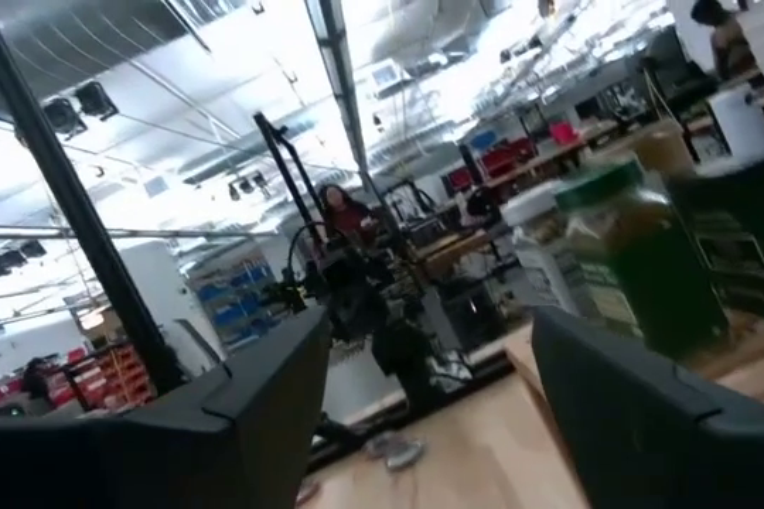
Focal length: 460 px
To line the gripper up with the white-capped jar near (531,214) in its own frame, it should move 7.7 cm right and 2.4 cm down.
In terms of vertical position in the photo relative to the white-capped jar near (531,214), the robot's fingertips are further down.
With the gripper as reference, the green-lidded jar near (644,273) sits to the right.
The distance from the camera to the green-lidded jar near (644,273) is 22.2 cm.
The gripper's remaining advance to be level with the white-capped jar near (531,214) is 18.6 cm.
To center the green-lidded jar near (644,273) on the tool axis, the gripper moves 11.2 cm right and 3.2 cm down.
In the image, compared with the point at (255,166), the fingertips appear lower.
